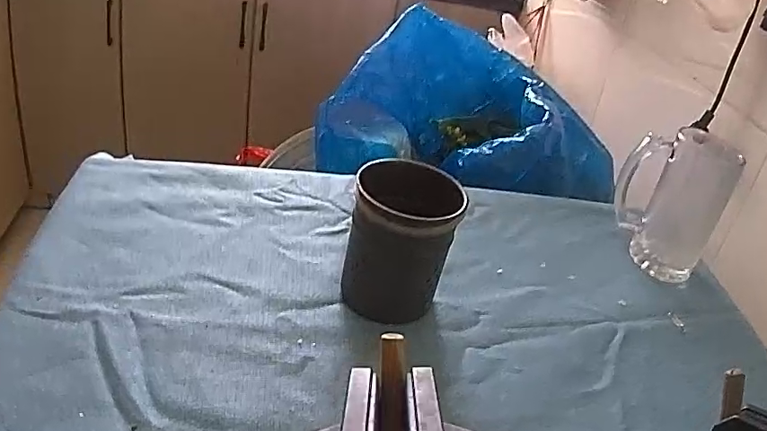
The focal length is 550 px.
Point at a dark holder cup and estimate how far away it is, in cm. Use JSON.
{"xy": [402, 238], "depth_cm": 37.1}
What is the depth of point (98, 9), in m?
1.209
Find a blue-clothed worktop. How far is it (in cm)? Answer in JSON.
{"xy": [127, 360], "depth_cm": 33.6}
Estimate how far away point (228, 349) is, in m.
0.365
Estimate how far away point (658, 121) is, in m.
0.834
